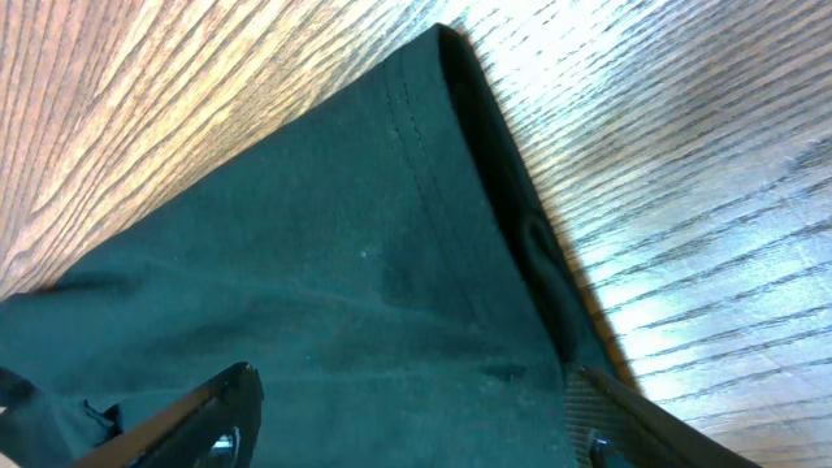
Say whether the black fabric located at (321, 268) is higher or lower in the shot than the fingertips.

higher

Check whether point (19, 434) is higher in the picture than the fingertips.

no

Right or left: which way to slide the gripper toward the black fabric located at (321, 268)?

left

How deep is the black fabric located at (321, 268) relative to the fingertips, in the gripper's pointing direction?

8.4 cm

